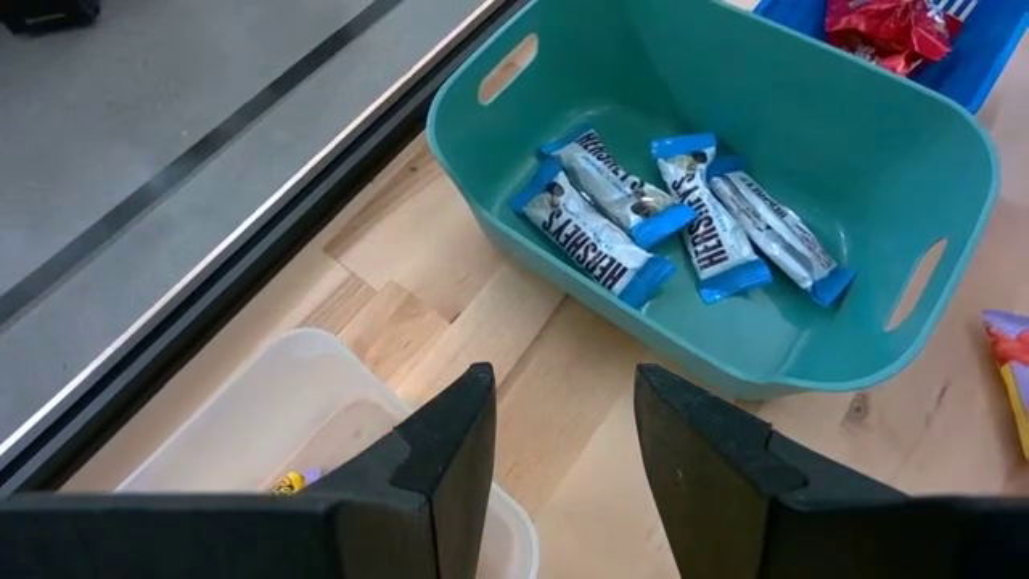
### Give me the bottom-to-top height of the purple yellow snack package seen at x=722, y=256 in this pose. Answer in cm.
2.5cm.

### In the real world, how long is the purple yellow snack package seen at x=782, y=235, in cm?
8.8cm.

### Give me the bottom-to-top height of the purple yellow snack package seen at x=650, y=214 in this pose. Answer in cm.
2.1cm.

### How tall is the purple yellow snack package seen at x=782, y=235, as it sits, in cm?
2.6cm.

